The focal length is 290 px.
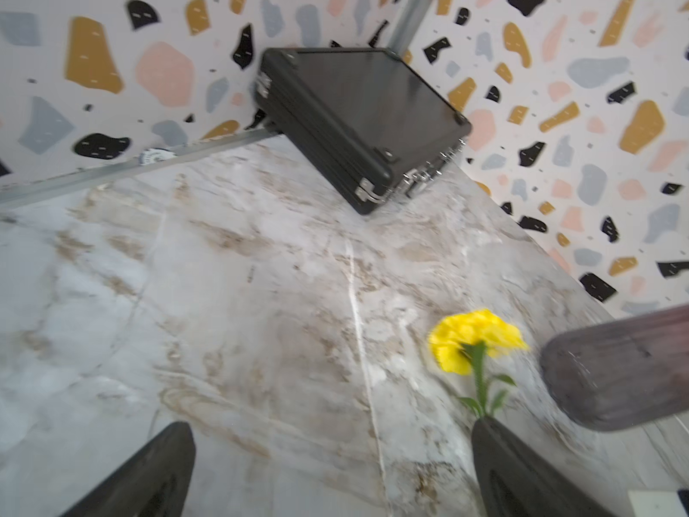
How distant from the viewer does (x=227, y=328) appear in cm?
20.6

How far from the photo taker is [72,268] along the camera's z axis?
0.182 m

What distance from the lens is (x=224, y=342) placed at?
0.657 ft

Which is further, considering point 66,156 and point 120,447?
point 66,156

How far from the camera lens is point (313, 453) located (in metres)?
0.189

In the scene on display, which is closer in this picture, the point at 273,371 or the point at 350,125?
the point at 273,371

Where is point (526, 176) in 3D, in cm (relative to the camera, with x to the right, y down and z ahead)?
(30.7, -12.8, 51.1)

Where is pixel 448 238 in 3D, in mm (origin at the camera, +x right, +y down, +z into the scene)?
(137, -23, 394)

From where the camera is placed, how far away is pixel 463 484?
0.224 meters

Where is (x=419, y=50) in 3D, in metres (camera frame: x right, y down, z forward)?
(0.126, -0.331, 0.513)

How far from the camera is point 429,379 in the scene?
0.261 meters

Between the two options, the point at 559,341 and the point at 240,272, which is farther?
the point at 559,341

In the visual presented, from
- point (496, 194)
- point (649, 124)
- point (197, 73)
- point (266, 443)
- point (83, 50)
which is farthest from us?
point (496, 194)

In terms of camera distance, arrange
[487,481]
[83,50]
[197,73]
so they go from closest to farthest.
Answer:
[487,481]
[83,50]
[197,73]

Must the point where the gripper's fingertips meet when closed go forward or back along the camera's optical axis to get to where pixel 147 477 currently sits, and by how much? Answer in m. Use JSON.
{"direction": "back", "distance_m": 0.026}

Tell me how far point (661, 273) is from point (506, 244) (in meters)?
0.248

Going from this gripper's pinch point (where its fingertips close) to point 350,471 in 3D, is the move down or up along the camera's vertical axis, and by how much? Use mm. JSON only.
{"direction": "down", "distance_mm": 82}

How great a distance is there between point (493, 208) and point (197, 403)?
0.502 meters

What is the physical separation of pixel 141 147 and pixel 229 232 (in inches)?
6.15

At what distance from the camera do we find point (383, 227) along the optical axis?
1.133ft

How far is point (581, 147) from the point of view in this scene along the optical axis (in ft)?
1.502

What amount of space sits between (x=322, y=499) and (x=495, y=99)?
554 mm

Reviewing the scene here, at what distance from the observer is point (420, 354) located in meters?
0.273

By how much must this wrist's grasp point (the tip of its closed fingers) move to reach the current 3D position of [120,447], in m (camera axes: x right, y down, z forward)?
(-0.117, 0.042, 0.055)

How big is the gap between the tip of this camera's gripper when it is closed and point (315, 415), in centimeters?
12.1

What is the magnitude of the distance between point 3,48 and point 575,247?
0.716 m

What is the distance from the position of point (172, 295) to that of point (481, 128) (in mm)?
529
